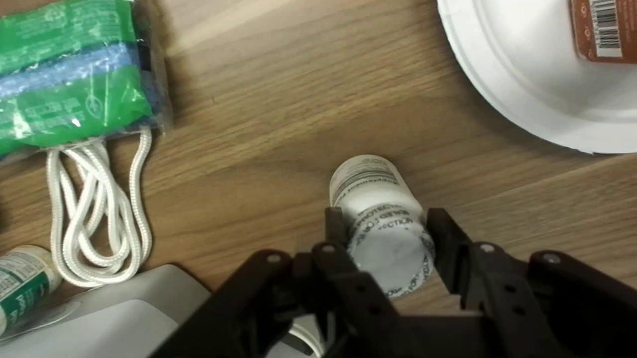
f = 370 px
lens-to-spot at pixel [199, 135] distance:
230 millimetres
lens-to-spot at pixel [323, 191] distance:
238 millimetres
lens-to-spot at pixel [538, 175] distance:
226 millimetres
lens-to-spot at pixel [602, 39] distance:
174 millimetres
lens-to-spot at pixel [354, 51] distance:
207 millimetres
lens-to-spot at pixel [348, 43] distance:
206 millimetres
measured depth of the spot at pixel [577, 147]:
197 millimetres
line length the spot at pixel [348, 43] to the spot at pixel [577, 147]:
137 millimetres
